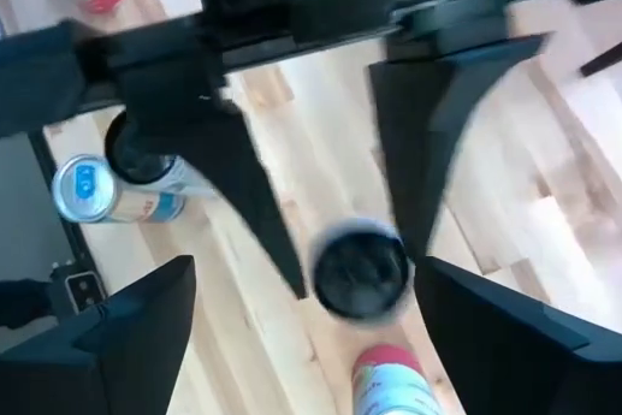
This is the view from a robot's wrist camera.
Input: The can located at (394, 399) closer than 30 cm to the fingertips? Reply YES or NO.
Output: YES
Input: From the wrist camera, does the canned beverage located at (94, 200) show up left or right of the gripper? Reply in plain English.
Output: I'm going with left.
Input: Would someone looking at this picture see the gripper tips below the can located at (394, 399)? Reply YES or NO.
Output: NO.
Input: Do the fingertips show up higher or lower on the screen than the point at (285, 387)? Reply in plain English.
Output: The fingertips are higher in the picture.
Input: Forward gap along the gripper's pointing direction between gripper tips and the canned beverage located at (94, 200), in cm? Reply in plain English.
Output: The canned beverage located at (94, 200): 18.1 cm.
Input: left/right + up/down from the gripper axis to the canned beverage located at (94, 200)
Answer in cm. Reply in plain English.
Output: It's 14.9 cm to the left and 4.0 cm down.
